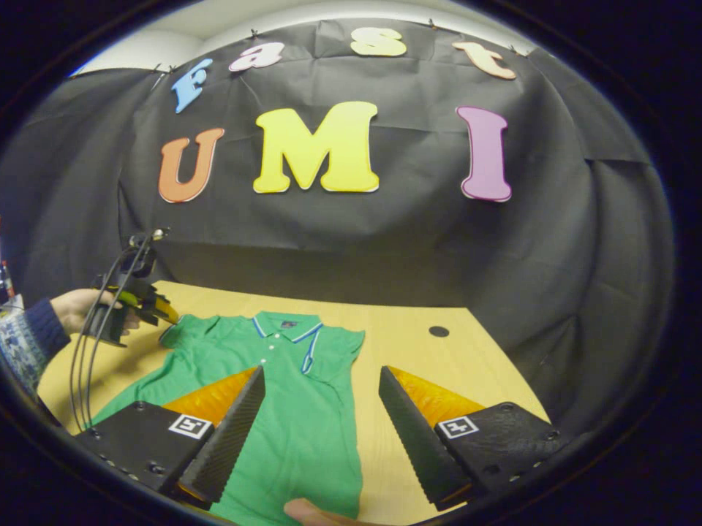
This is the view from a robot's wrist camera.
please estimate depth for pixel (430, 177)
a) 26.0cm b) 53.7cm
b
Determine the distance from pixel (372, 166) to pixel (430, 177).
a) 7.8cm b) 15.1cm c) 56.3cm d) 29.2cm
b
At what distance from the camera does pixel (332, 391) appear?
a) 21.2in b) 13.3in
b
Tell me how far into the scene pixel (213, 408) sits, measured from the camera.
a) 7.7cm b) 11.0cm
a
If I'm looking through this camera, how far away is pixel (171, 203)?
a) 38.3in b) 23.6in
b
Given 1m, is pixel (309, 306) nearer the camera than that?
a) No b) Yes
b
